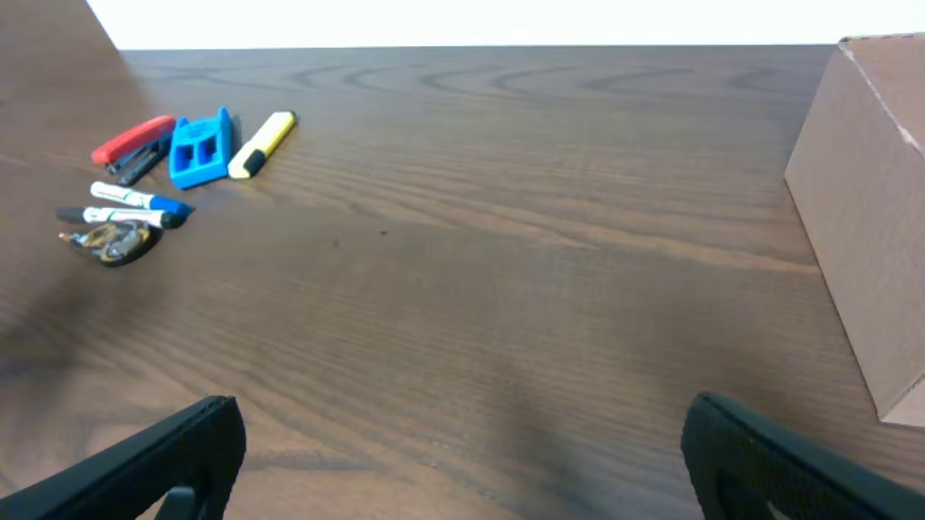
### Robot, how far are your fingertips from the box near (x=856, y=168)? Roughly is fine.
About 26 cm straight-line.

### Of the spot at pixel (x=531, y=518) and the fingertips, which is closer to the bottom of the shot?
The spot at pixel (x=531, y=518) is closer to the bottom edge than the fingertips.

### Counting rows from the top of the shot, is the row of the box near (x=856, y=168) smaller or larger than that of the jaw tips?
The row number is smaller for the box near (x=856, y=168).

